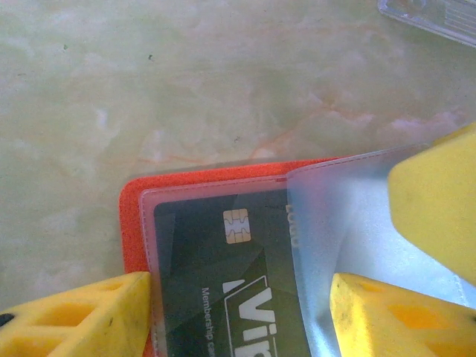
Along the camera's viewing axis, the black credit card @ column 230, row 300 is 96mm out.
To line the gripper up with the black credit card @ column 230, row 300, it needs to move 3mm to the left.
